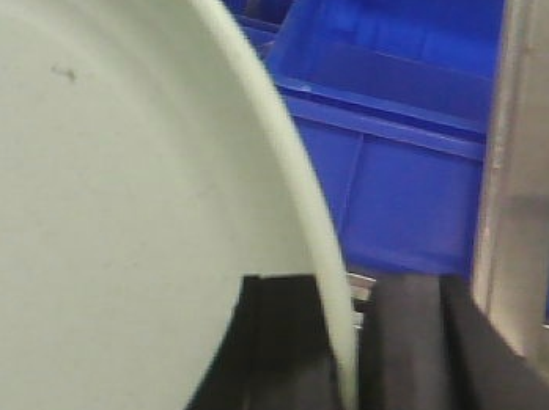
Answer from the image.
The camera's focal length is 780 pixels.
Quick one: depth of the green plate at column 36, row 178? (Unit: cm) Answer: 16
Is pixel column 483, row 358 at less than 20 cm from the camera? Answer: Yes.
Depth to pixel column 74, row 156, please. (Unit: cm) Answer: 15
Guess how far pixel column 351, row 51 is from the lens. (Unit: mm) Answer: 1046
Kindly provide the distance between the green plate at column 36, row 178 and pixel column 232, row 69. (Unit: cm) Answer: 5
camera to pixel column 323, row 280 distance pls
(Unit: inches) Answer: 4
